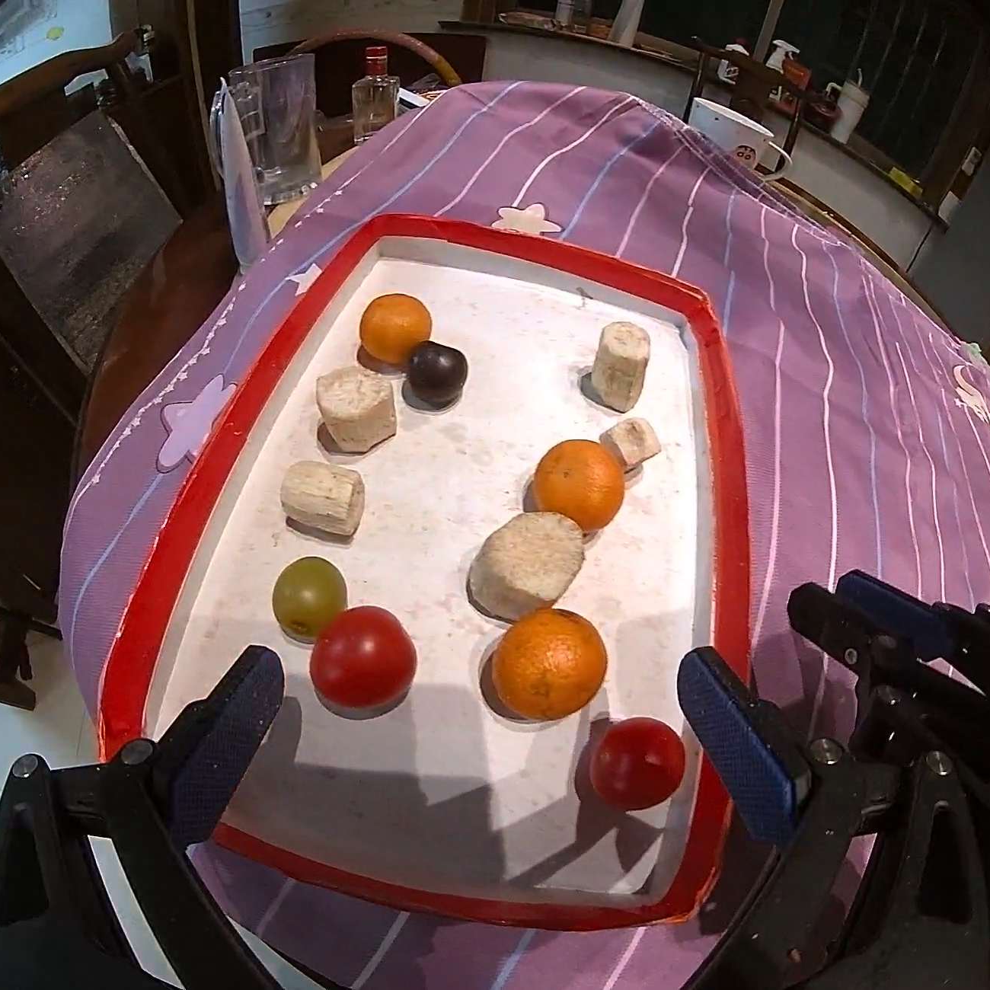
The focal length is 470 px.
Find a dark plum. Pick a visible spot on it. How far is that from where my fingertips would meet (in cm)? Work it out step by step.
Where the fingertips would meet: pixel (480, 635), depth ≈ 13.1 cm
Dark plum: pixel (435, 374), depth ≈ 18.9 cm
Ahead = object depth − fingertip depth = 18.9 − 13.1 = 5.8 cm
Right of the fingertips ≈ -1.9 cm
Down from the fingertips ≈ -9.3 cm
Distance = √(ahead² + right² + down²) = √(5.8² + (-1.9)² + (-9.3)²) = 11.1 cm
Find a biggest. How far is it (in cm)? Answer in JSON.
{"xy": [526, 563], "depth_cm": 14.5}
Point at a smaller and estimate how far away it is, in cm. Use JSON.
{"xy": [638, 761], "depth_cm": 12.1}
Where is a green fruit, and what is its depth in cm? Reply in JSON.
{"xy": [310, 597], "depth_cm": 14.0}
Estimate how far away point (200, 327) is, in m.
0.251
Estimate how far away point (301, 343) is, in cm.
19.8
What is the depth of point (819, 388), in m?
0.249
